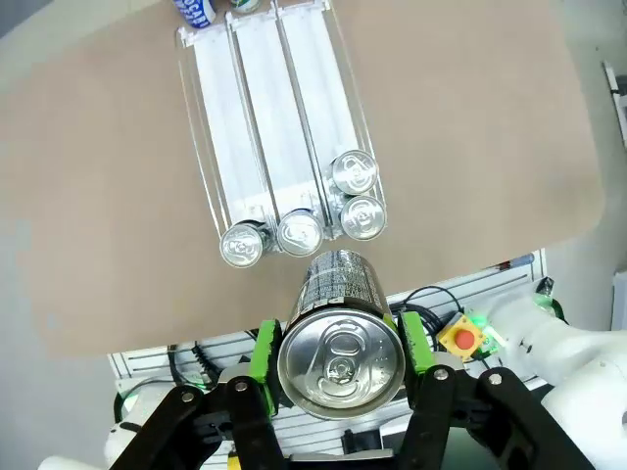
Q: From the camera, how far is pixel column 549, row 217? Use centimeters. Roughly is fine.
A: 54 cm.
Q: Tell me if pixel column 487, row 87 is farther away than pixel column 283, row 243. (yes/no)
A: Yes.
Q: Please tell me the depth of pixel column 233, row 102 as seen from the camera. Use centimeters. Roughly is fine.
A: 51 cm.
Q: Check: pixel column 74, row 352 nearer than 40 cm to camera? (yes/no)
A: No.
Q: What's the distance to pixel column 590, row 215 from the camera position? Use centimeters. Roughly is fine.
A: 54 cm.
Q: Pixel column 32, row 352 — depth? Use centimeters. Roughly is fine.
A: 150 cm.
